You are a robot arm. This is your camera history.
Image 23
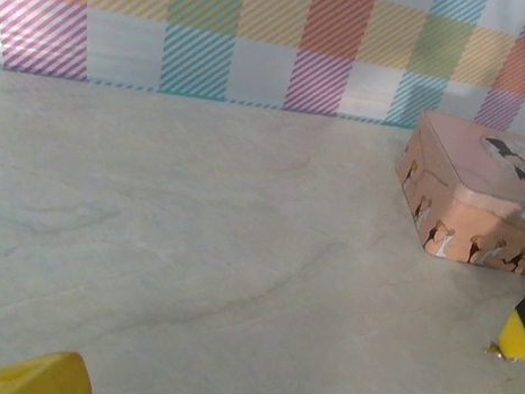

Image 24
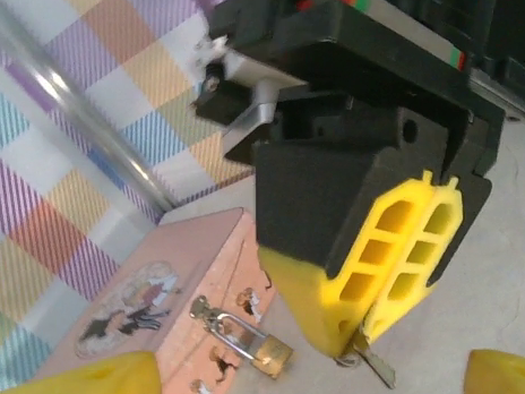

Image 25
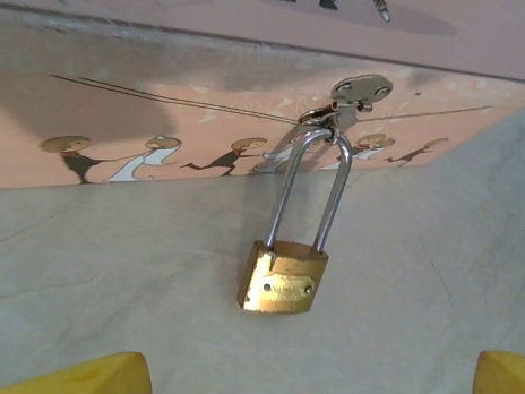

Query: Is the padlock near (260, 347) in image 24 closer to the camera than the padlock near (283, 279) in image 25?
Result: no
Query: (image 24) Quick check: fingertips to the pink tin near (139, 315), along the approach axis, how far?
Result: 10 inches
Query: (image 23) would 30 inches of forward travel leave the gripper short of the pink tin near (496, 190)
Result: no
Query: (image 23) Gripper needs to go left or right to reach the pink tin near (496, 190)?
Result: right
